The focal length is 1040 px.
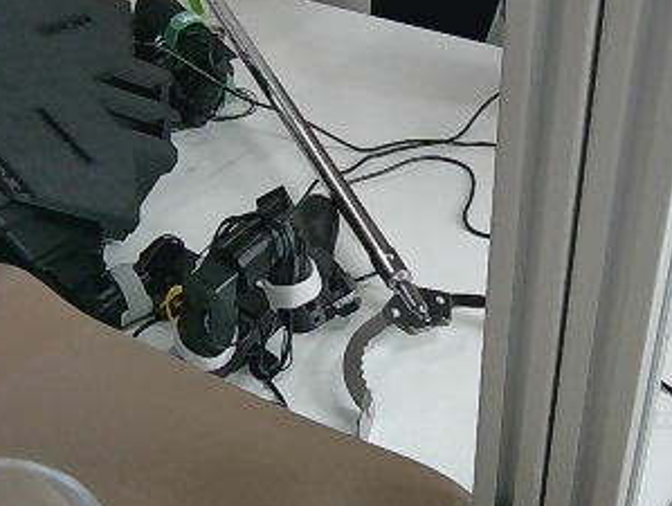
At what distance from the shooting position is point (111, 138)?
0.760 m

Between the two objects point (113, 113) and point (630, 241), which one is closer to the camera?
point (630, 241)

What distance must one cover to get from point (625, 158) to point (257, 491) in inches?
9.88

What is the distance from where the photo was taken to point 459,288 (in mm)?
786

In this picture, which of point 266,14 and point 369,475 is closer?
point 369,475

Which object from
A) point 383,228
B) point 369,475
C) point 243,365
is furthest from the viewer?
point 383,228

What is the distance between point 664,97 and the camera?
0.297 metres

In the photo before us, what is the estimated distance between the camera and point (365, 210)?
0.818m

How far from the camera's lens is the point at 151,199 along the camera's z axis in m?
0.906

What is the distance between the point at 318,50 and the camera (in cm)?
116.6

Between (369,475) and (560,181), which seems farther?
(369,475)

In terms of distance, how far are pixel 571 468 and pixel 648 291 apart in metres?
0.091

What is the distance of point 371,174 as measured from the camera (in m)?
0.938

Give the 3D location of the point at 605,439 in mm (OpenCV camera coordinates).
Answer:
(98, 68, 370)

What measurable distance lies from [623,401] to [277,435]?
20.4 centimetres

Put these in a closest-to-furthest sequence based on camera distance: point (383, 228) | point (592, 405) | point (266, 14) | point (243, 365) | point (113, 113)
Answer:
point (592, 405) < point (243, 365) < point (113, 113) < point (383, 228) < point (266, 14)

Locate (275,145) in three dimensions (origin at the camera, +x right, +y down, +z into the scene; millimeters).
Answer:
(-57, -102, 985)

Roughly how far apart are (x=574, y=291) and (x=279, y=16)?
37.78 inches

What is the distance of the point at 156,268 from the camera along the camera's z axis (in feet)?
2.478

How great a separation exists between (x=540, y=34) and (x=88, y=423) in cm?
32.1

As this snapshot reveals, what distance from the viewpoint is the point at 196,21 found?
0.985 m

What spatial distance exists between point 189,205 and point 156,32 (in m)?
0.196

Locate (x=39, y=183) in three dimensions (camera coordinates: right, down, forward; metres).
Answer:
(-0.194, -0.046, 0.698)
